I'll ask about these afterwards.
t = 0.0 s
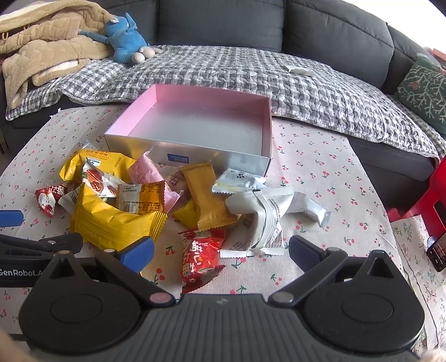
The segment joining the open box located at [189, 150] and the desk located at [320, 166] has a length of 22.1 centimeters.
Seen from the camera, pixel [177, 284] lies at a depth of 18.8 centimeters.
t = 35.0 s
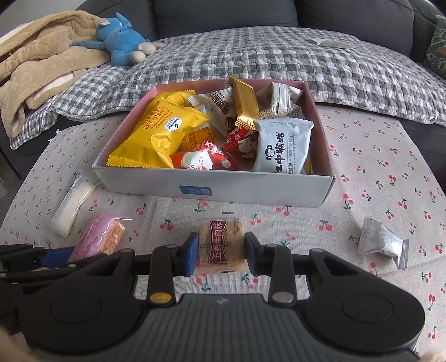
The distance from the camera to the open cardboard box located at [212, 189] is 19.2 centimeters.
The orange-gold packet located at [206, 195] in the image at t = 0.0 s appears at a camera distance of 22.3 centimeters.
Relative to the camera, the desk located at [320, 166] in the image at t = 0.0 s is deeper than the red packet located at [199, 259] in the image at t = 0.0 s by 14.9 centimeters.
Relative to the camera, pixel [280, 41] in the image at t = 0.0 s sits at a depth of 72.7 centimeters.
